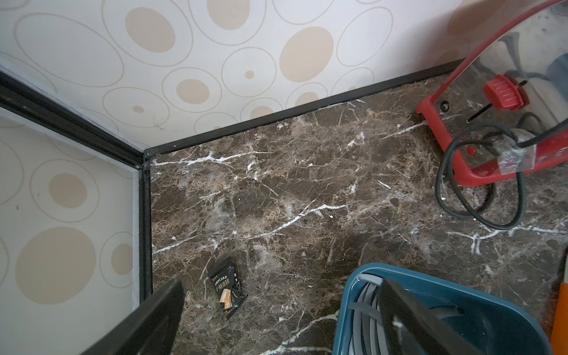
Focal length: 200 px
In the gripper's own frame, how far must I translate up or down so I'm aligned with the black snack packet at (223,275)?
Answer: Down 21.2 centimetres
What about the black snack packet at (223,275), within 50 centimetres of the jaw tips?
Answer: Yes
